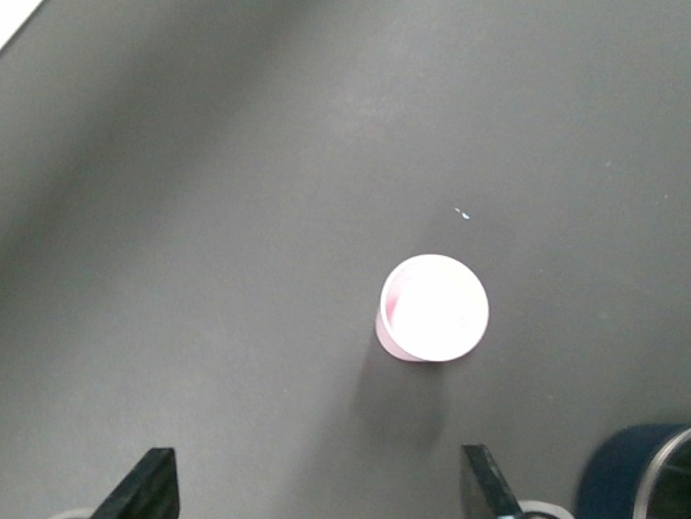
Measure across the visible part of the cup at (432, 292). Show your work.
Actual span ≈ 7.7 cm
Edges: (432, 254), (432, 361)
Span in pixels = 361 - 254 = 107 px
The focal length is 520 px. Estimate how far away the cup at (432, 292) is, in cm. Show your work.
Distance = focal length · actual span / span in pixels = 520 · 7.7 / 107 = 37.4 cm
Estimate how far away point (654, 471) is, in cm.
35.2
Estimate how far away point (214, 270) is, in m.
0.43
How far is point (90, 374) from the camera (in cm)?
39.5
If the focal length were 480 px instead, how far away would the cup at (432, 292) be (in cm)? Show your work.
Distance = focal length · actual span / span in pixels = 480 · 7.7 / 107 = 34.5 cm
